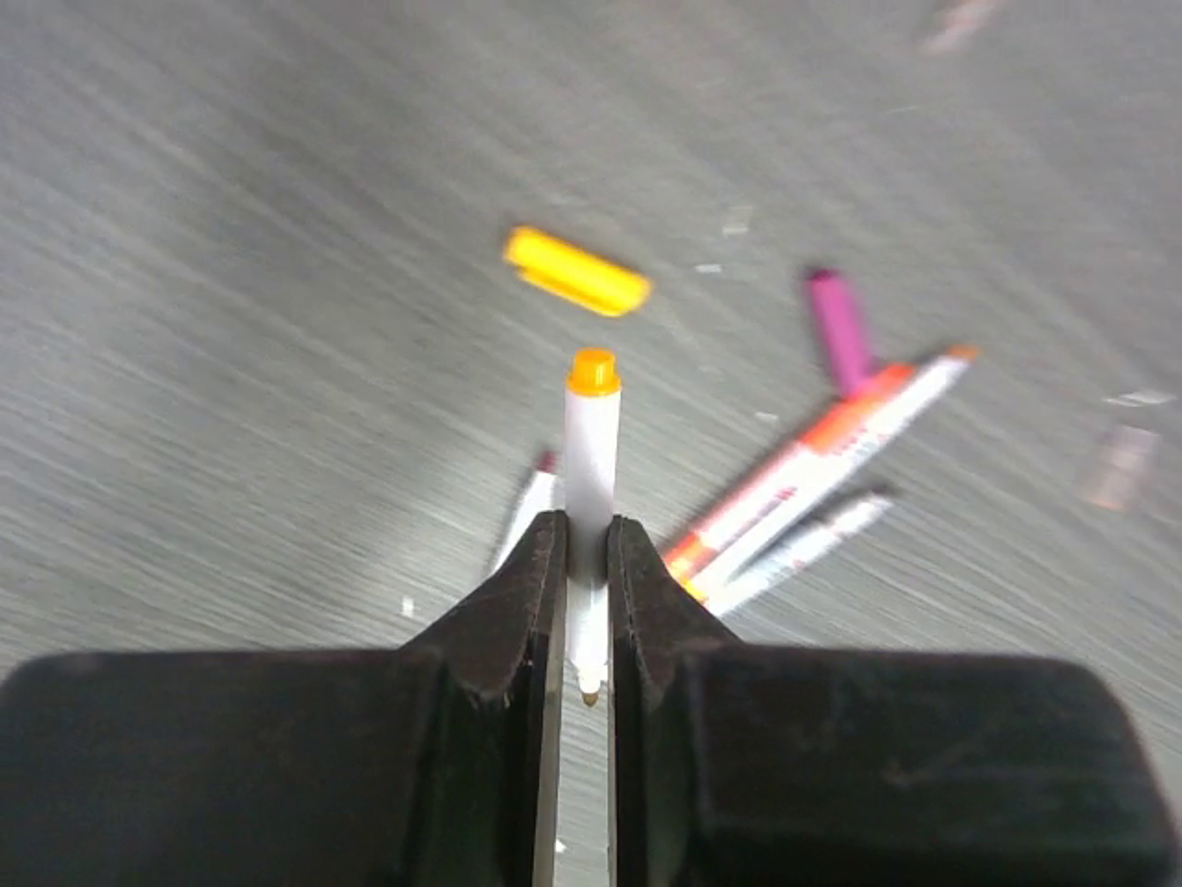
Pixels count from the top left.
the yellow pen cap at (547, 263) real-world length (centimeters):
4
